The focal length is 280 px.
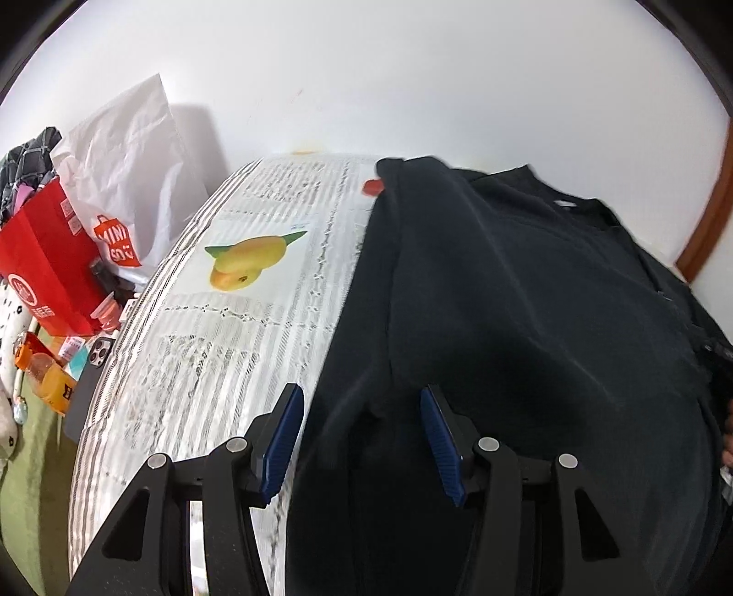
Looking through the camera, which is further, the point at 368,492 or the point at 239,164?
the point at 239,164

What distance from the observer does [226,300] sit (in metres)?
0.17

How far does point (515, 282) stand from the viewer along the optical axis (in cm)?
16.5

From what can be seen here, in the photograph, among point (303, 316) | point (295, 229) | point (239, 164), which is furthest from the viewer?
point (239, 164)

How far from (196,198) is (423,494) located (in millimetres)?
428

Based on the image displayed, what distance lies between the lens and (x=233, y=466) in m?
0.07

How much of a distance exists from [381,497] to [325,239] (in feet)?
0.58

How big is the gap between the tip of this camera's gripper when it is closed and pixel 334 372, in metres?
0.02

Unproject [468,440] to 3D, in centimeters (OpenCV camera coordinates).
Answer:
(3.3, 3.8, 7.8)

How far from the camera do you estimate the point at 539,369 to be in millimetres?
131

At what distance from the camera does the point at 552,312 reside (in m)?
0.17

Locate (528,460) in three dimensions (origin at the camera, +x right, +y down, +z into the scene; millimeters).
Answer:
(52, 45, 69)

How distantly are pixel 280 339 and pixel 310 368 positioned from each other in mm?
26

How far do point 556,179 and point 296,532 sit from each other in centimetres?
48.2

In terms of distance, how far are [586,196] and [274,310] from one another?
47.5 cm

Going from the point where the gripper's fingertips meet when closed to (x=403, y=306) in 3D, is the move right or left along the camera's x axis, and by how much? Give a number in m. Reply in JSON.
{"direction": "right", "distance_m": 0.024}

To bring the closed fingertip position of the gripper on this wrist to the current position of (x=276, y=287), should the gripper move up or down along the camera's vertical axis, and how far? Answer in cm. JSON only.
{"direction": "up", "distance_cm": 5.4}

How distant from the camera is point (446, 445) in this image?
0.265ft

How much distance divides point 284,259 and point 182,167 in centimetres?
26.0

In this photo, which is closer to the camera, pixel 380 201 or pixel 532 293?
pixel 532 293

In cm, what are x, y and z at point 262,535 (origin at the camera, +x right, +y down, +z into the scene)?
(-4.5, 9.8, 9.3)

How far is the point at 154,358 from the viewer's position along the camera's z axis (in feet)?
0.46

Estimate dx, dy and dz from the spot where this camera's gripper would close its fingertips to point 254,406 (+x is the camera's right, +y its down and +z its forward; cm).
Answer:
(-5.4, 1.0, 0.0)

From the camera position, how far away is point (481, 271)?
166 millimetres

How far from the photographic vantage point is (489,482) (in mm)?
60

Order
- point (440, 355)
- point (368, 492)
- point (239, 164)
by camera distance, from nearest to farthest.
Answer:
point (368, 492), point (440, 355), point (239, 164)
